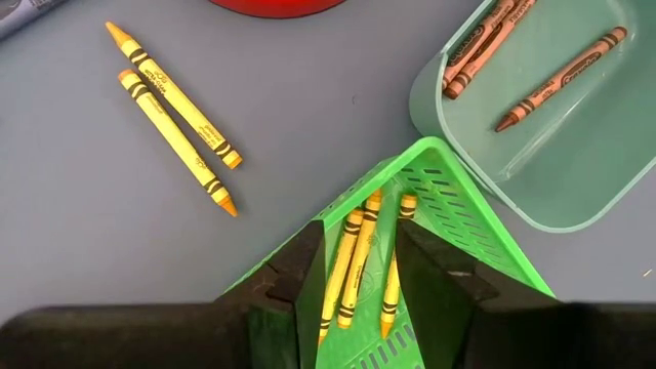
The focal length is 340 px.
How far is the yellow crayon at x=139, y=57 from the fingertips, broken down into sideways, up-down and forward-back?
Options: left by 0.103 m, down by 0.056 m and forward by 0.078 m | right by 0.103 m, up by 0.056 m and forward by 0.078 m | right by 0.103 m, down by 0.056 m and forward by 0.078 m | left by 0.103 m, up by 0.056 m and forward by 0.078 m
left by 0.103 m, up by 0.056 m and forward by 0.078 m
